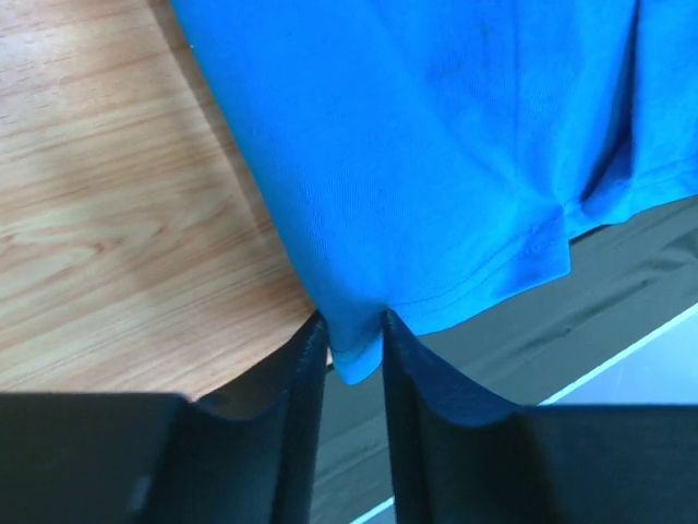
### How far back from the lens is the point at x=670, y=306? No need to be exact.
28 cm or so.

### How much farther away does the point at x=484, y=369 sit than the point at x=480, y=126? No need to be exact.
8 cm farther.

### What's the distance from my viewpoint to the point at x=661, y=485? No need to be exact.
The camera is 3 cm from the point at x=661, y=485.

